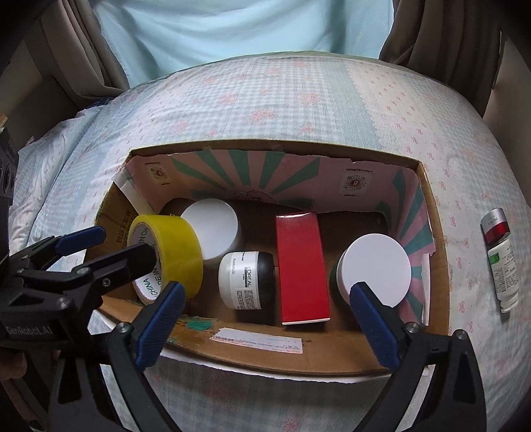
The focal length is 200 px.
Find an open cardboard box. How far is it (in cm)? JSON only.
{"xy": [265, 357], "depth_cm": 10.6}
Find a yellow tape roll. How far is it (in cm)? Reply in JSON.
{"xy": [173, 253], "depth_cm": 15.7}
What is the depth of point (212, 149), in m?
0.177
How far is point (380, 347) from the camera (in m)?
0.068
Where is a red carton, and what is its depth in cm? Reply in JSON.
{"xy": [302, 266], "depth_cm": 17.4}
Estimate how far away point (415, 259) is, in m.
0.139
